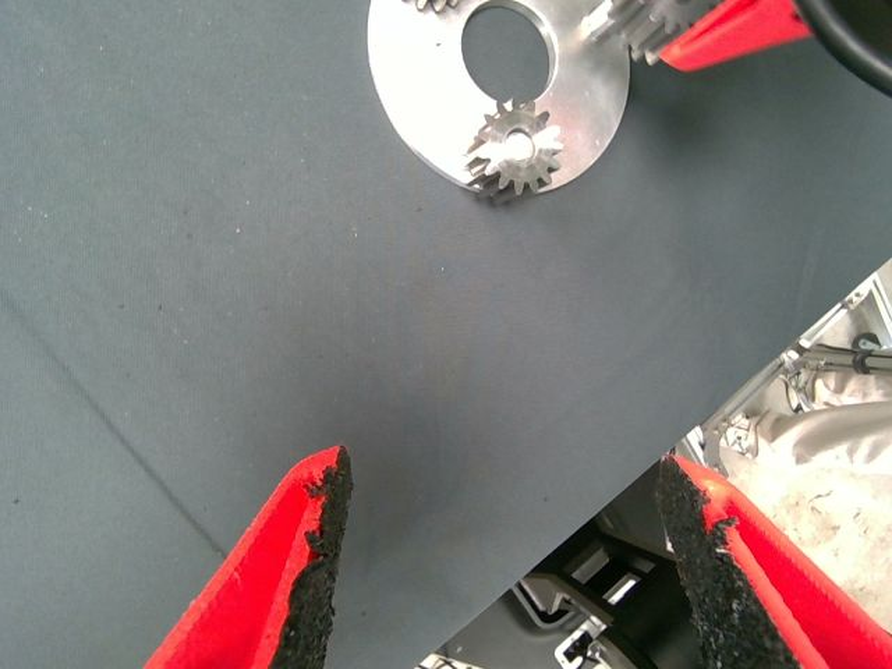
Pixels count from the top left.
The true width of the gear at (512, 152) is 1.7 inches.
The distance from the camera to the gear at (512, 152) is 9.7 inches.
